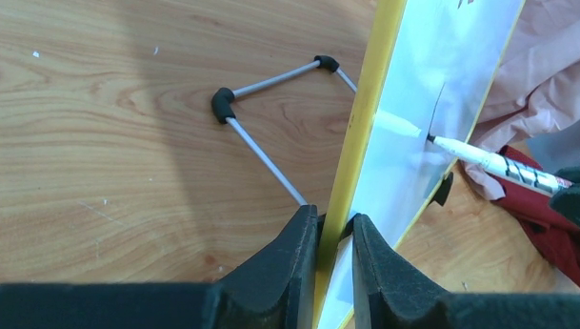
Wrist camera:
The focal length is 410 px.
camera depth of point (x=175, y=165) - 0.226 m.
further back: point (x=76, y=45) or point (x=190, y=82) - Point (x=190, y=82).
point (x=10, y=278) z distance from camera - 0.160 m.
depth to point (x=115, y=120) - 0.216 m.
